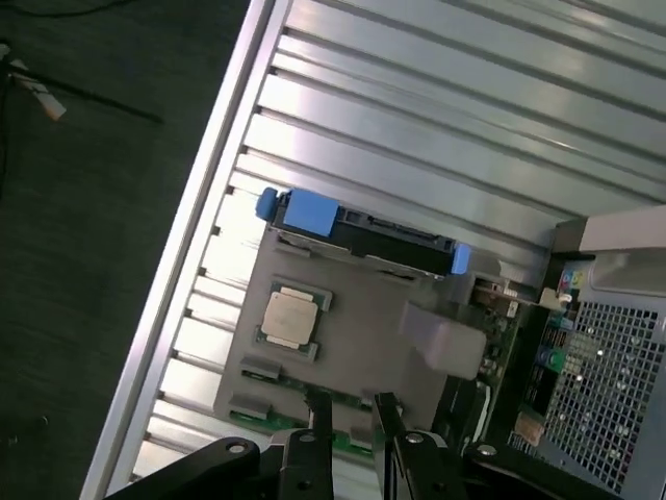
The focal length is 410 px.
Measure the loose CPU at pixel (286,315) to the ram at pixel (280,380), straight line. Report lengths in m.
Around 0.060 meters
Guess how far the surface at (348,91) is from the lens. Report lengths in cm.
Around 38.6 centimeters
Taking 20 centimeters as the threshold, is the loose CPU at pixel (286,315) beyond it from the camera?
Yes
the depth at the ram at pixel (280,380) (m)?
Around 0.364 meters
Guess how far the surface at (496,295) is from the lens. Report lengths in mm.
Around 310 millimeters
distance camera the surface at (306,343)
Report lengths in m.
Around 0.357 meters
